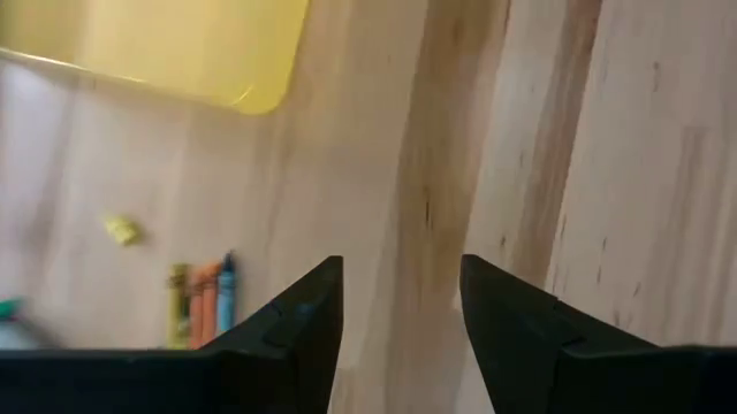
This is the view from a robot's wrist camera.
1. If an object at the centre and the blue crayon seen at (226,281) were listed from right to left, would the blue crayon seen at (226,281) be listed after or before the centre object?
after
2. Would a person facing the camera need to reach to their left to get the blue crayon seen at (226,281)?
no
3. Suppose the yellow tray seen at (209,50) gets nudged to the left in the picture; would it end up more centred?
no
